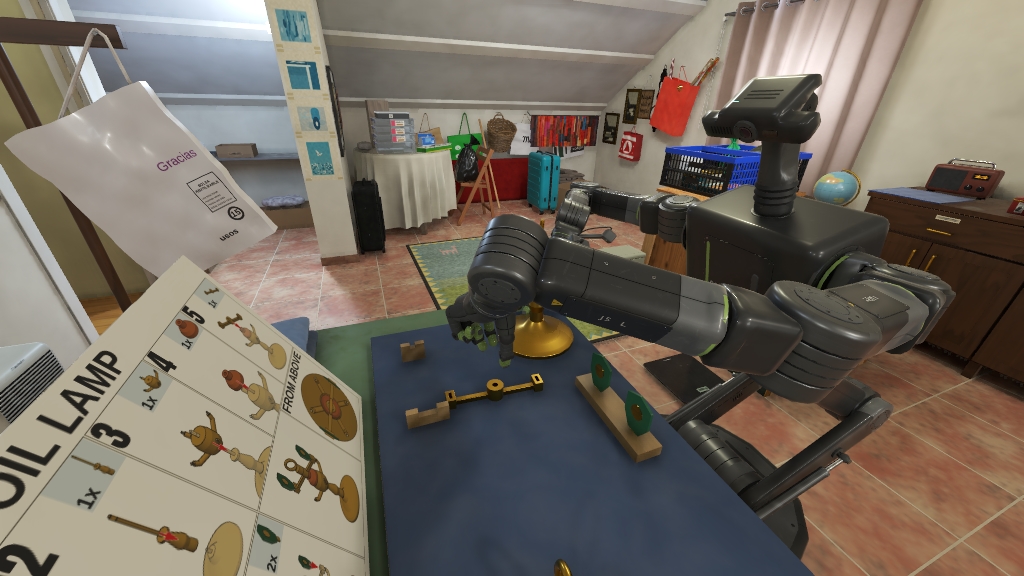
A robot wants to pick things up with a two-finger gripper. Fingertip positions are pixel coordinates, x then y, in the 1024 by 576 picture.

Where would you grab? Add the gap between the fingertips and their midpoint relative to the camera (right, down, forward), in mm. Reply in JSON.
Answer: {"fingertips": [[390, 357], [437, 355]], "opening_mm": 82, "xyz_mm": [-174, 121, 661]}

